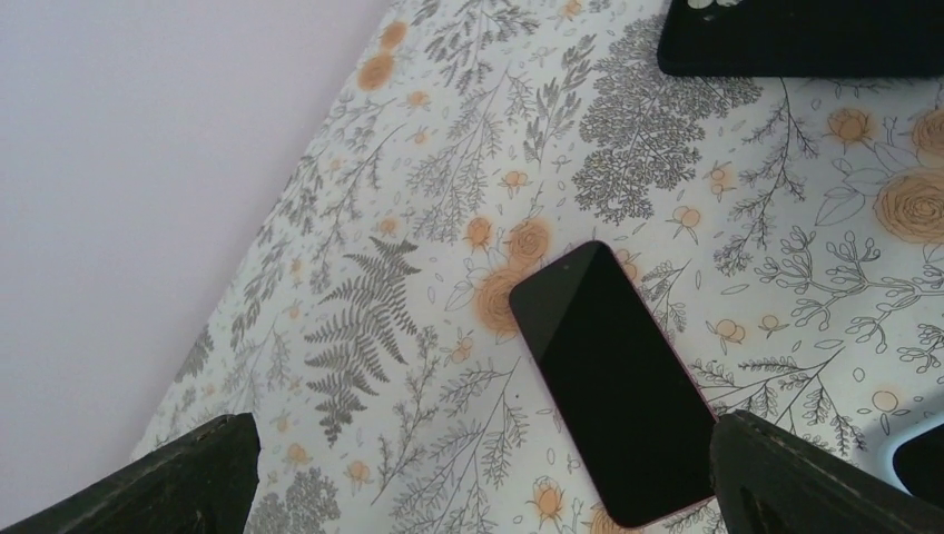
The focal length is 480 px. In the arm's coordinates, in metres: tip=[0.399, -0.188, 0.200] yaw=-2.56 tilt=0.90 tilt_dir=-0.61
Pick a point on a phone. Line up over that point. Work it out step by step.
Phone: at (637, 416)
Going straight down, the gripper lands at: (636, 448)
Gap right in the image ≈ 0.002 m
Gap up in the image ≈ 0.016 m
Image right, in the arm's axes = (cos(yaw), sin(yaw)) = (cos(-2.56), sin(-2.56)) = (-0.836, -0.549)
Image up, in the arm's axes = (-sin(yaw), cos(yaw)) = (0.549, -0.836)
Move = gap right × image right + gap up × image up = 0.002 × (-0.836, -0.549) + 0.016 × (0.549, -0.836) = (0.007, -0.014) m
Goal = tip + move = (0.399, -0.188) + (0.007, -0.014) = (0.406, -0.202) m
Length of the move = √(0.007² + (-0.014)²) = 0.016 m
Lined up before moving (within 0.02 m)? 0.016 < 0.02, so yes
